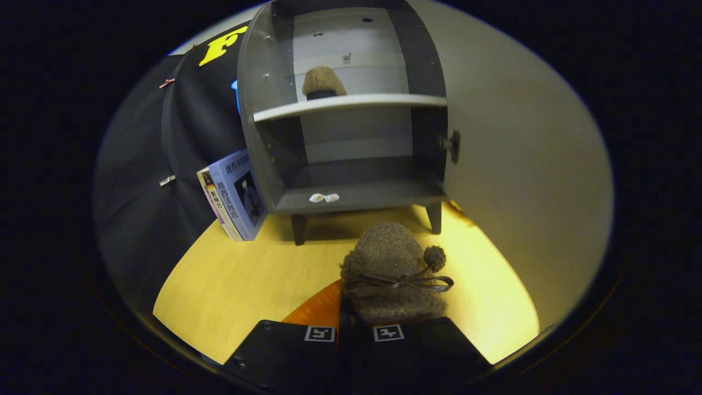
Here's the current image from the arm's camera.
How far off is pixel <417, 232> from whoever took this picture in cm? 40.8
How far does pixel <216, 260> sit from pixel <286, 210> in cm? 30.0
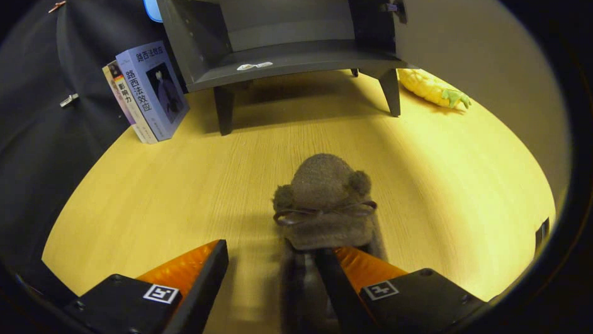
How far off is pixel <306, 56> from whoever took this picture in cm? 30.6
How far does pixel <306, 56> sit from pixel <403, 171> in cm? 25.9
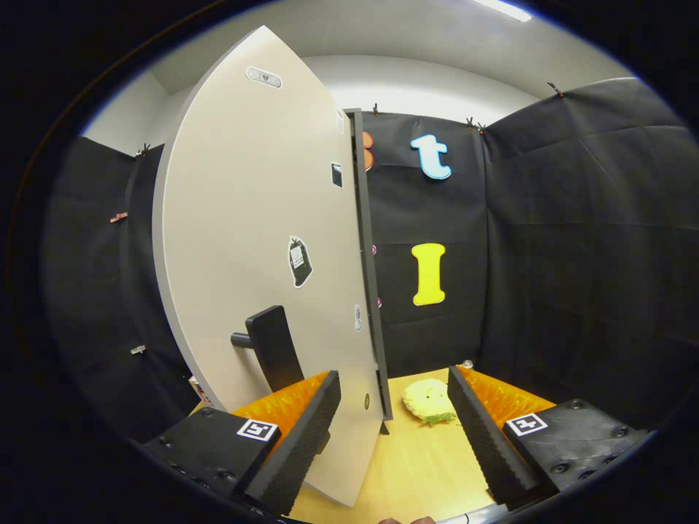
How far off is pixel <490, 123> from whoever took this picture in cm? 104.1
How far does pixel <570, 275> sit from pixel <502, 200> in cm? 55.5
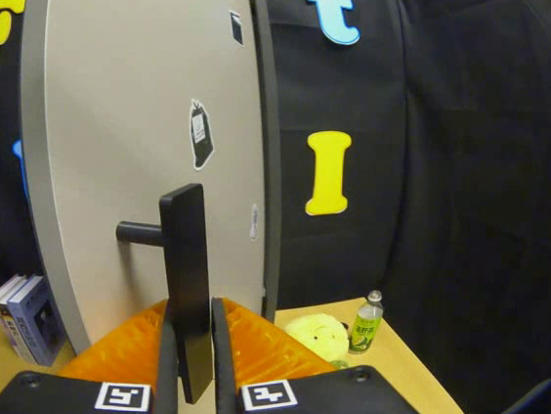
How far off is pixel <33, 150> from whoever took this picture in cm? 8.5
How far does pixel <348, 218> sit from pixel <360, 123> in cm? 39.6
